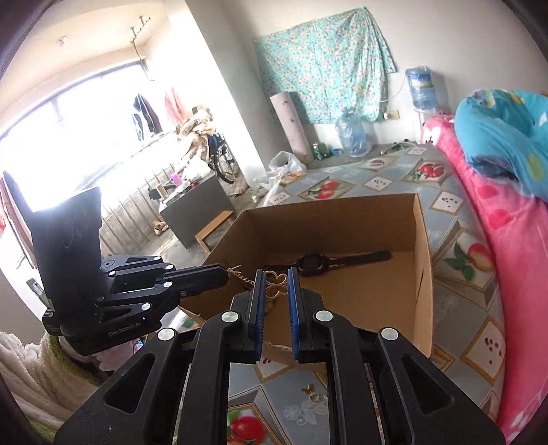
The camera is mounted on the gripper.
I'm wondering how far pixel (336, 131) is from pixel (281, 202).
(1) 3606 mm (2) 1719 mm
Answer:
(2) 1719 mm
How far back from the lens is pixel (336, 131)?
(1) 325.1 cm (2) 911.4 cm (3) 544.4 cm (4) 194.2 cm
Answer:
(4) 194.2 cm
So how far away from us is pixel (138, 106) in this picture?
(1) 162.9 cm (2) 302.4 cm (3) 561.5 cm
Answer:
(1) 162.9 cm
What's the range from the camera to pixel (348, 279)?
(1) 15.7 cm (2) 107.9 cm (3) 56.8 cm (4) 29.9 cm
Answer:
(4) 29.9 cm
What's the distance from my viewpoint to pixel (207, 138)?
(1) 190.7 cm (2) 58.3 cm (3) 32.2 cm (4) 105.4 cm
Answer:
(1) 190.7 cm
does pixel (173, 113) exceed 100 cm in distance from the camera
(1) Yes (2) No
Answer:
(1) Yes
